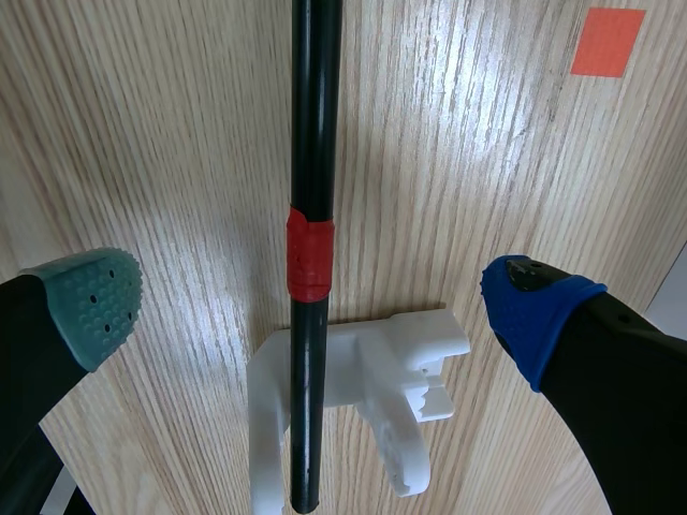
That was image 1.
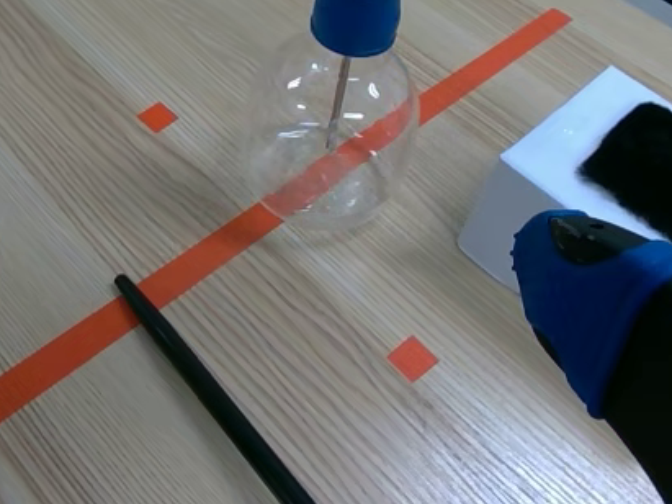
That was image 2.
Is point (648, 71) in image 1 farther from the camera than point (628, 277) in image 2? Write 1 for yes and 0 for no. 1
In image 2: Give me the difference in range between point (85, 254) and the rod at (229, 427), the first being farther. 0.05 meters
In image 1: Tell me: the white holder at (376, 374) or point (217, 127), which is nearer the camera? point (217, 127)
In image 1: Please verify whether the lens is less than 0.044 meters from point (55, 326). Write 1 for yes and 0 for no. 0
